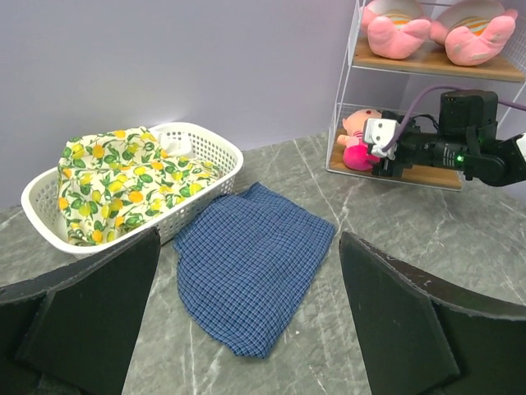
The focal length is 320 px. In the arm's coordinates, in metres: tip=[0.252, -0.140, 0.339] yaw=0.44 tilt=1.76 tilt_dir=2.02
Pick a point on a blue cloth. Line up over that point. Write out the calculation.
Blue cloth: at (252, 251)
Where the gripper would land: below the picture
Gap right in the picture ≈ 0.001 m
Gap up in the picture ≈ 0.230 m
Picture right, in the arm's axes = (cos(yaw), sin(yaw)) = (cos(0.44), sin(0.44)) = (0.905, 0.426)
Picture up, in the arm's axes = (-sin(yaw), cos(yaw)) = (-0.426, 0.905)
Move = gap right × picture right + gap up × picture up = 0.001 × (0.905, 0.426) + 0.230 × (-0.426, 0.905) = (-0.097, 0.209) m
Goal = tip + move = (0.252, -0.140) + (-0.097, 0.209) = (0.155, 0.069) m
Distance to move = √((-0.097)² + 0.209²) = 0.230 m
Lined up already (within 0.02 m)? 0.230 ≥ 0.02, so no
